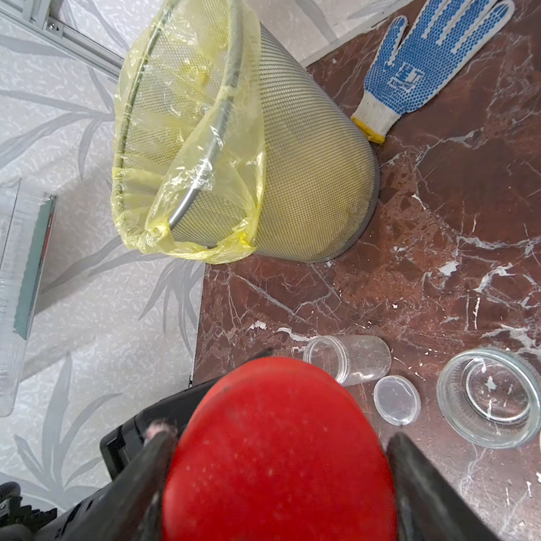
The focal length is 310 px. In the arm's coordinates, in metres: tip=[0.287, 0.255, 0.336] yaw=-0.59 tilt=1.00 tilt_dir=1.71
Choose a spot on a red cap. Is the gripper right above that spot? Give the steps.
Red cap: at (276, 449)
Going straight down, the gripper lands at: (278, 445)
Gap right in the picture ≈ 0.018 m
Gap up in the picture ≈ 0.006 m
Picture right, in the arm's axes = (cos(yaw), sin(yaw)) = (cos(-0.59), sin(-0.59)) = (0.831, -0.556)
Picture up, in the arm's axes = (-sin(yaw), cos(yaw)) = (0.556, 0.831)
Move = gap right × picture right + gap up × picture up = 0.018 × (0.831, -0.556) + 0.006 × (0.556, 0.831) = (0.018, -0.005) m
Goal = tip + move = (0.287, 0.255) + (0.018, -0.005) = (0.305, 0.250) m
Length of the move = √(0.018² + (-0.005)²) = 0.019 m
Lined up (within 0.02 m)? 0.019 < 0.02, so yes
